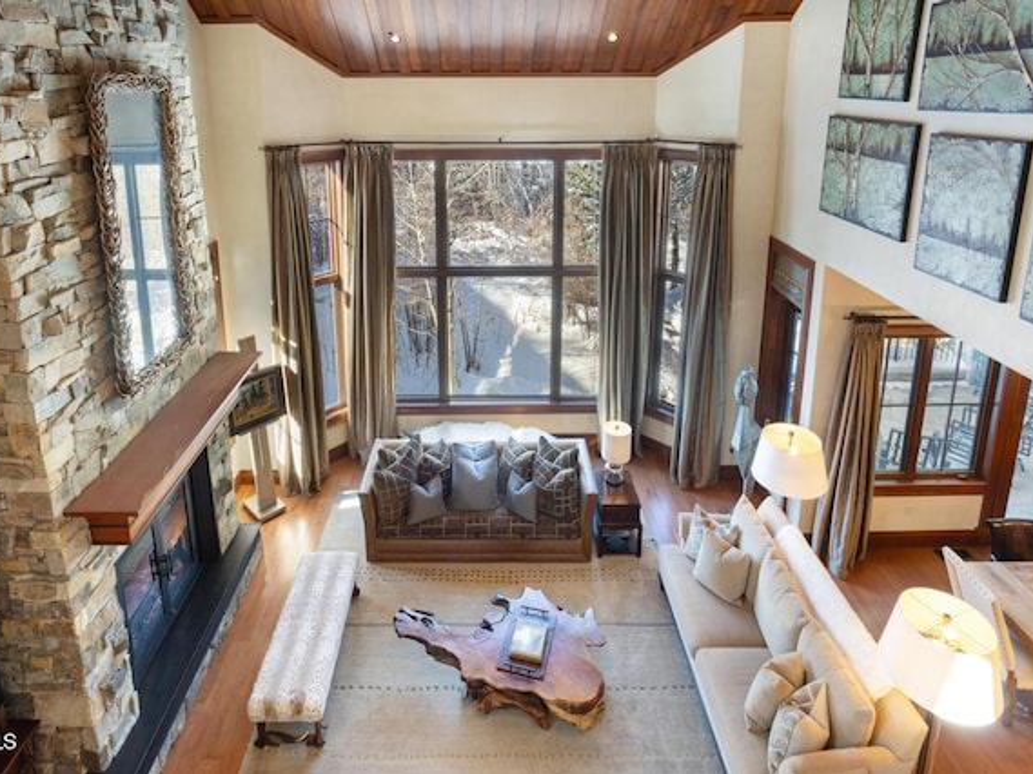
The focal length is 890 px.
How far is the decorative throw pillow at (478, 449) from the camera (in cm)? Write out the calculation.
Opposite edges: (451, 452), (498, 449)
Physical size ≈ 40.0 cm
Size in pixels = √((498 − 451)² + (452 − 449)²) = 47 px
Distance = focal length × physical size ÷ size in pixels = 890 × 40.0 ÷ 47 = 757.4 cm
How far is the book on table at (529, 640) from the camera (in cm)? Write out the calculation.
Opposite edges: (535, 608), (523, 664)
Physical size ≈ 36.9 cm
Size in pixels = √((535 − 523)² + (664 − 608)²) = 57 px
Distance = focal length × physical size ÷ size in pixels = 890 × 36.9 ÷ 57 = 576.2 cm
